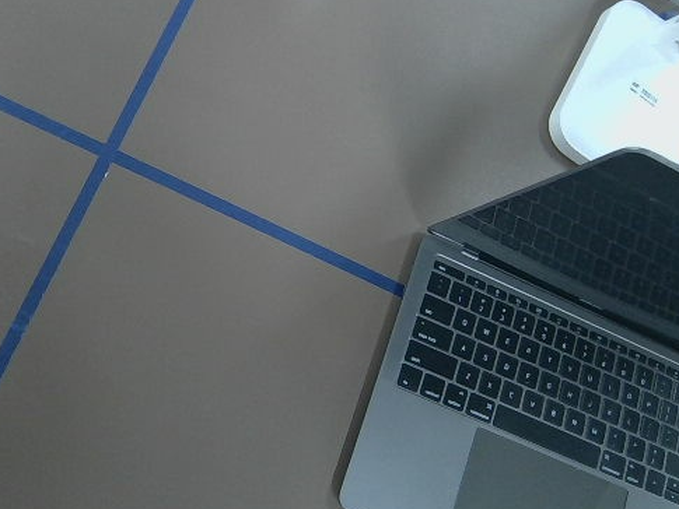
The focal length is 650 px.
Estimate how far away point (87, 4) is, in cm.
49.5
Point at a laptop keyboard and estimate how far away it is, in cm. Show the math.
Location: (493, 357)
Edges: (539, 445), (588, 329)
Size in the image = √((588 − 539)² + (445 − 329)²) = 126 px
True size ≈ 10.1 cm
Distance = focal length × true size ÷ size in the image = 650 × 10.1 ÷ 126 = 52.1 cm
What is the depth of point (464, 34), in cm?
55.8
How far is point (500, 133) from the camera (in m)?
0.55
